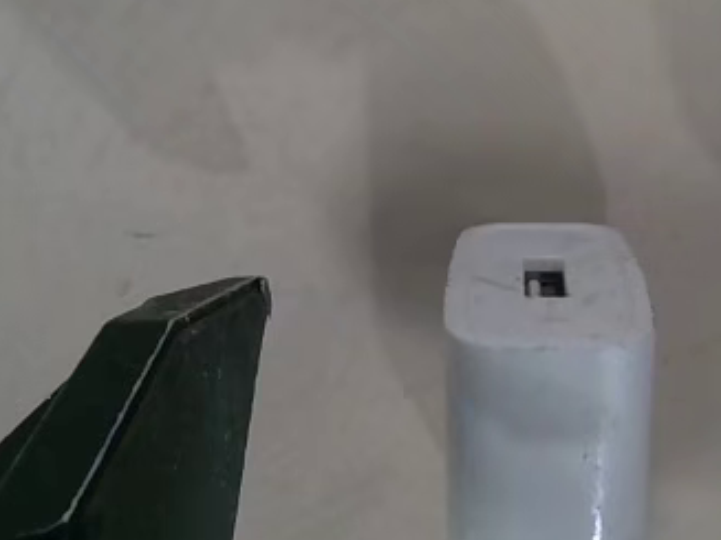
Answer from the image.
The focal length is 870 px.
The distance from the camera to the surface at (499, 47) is eleven centimetres.
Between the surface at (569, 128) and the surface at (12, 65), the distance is eight centimetres.
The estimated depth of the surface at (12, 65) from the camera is twelve centimetres.
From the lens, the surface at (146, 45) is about twelve centimetres away.
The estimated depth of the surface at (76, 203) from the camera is thirteen centimetres.
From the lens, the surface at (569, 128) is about twelve centimetres away.
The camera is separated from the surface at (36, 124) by thirteen centimetres.
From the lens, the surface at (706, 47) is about eleven centimetres away.
